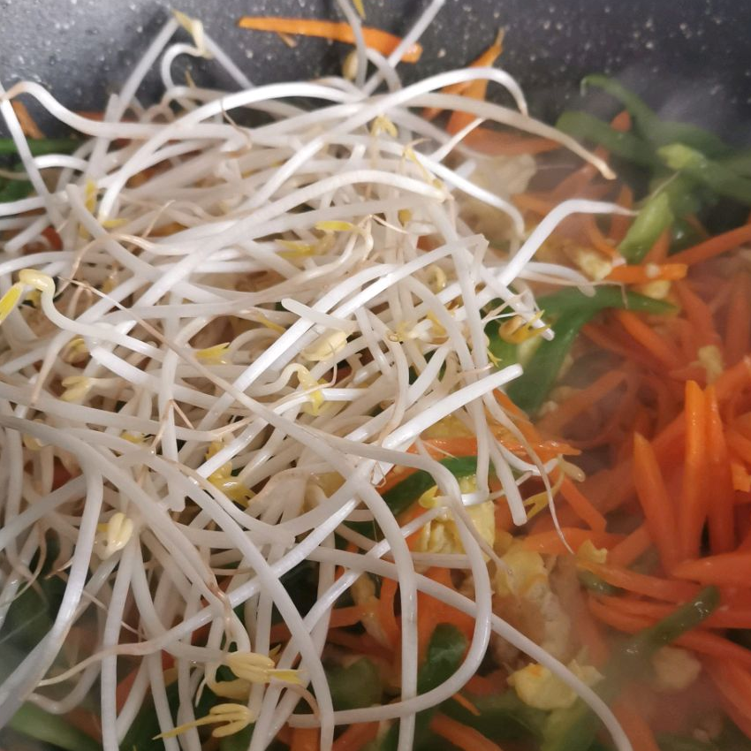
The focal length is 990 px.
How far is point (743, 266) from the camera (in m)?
0.248
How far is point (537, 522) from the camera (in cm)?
21.3
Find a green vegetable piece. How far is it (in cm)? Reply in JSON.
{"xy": [737, 183], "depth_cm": 25.3}
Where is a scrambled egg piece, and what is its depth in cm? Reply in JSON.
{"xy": [532, 601], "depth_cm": 20.7}
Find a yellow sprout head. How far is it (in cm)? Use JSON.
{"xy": [20, 292], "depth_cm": 19.6}
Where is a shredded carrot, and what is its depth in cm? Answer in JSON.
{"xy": [332, 33], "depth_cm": 26.0}
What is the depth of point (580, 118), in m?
0.260
